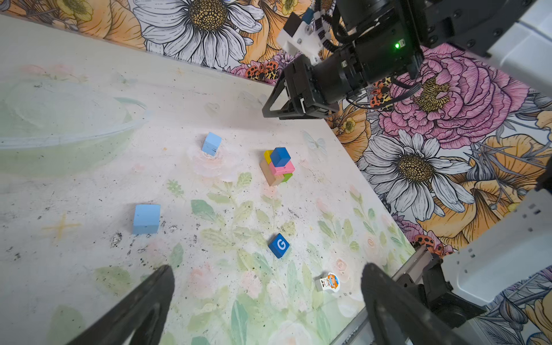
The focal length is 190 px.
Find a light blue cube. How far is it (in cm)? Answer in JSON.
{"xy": [146, 212], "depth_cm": 27.0}
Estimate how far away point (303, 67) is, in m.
0.260
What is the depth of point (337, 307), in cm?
36.5
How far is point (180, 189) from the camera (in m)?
0.345
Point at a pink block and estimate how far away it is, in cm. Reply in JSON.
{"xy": [279, 170], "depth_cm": 43.7}
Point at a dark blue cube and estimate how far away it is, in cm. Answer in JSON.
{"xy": [279, 246], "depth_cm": 36.0}
